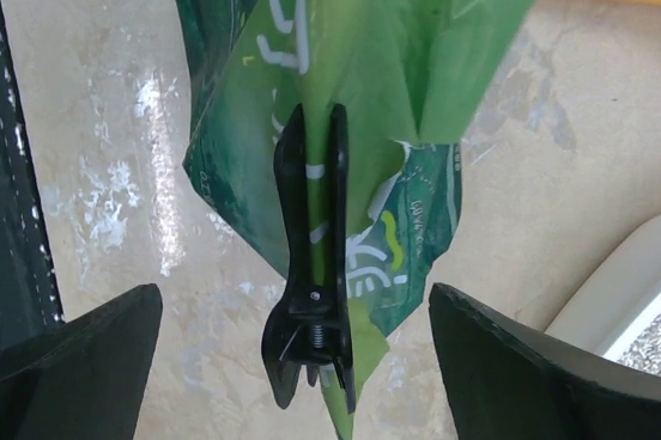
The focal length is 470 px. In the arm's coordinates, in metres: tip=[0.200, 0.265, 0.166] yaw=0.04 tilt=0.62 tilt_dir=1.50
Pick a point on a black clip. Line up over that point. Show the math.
Black clip: at (308, 335)
Spot straight below the gripper: (293, 294)
Gap right in the image ≈ 0.002 m
Gap up in the image ≈ 0.000 m
Image right, in the arm's axes = (cos(yaw), sin(yaw)) = (cos(0.04), sin(0.04)) = (0.999, 0.040)
Image up, in the arm's axes = (-sin(yaw), cos(yaw)) = (-0.040, 0.999)
Move = gap right · image right + gap up · image up = 0.002 · (0.999, 0.040) + 0.000 · (-0.040, 0.999) = (0.002, 0.000) m
Goal = tip + move = (0.200, 0.265) + (0.002, 0.000) = (0.202, 0.265) m
Length of the move = √(0.002² + 0.000²) = 0.002 m
Lined up already (within 0.02 m)? 0.002 < 0.02, so yes
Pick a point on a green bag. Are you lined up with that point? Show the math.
Green bag: at (314, 22)
Spot straight below the gripper: (293, 294)
Gap right in the image ≈ 0.002 m
Gap up in the image ≈ 0.074 m
Image right, in the arm's axes = (cos(yaw), sin(yaw)) = (cos(0.04), sin(0.04)) = (0.999, 0.040)
Image up, in the arm's axes = (-sin(yaw), cos(yaw)) = (-0.040, 0.999)
Move = gap right · image right + gap up · image up = 0.002 · (0.999, 0.040) + 0.074 · (-0.040, 0.999) = (-0.001, 0.074) m
Goal = tip + move = (0.200, 0.265) + (-0.001, 0.074) = (0.199, 0.339) m
Length of the move = √((-0.001)² + 0.074²) = 0.074 m
Lined up (within 0.02 m)? 0.074 ≥ 0.02, so no
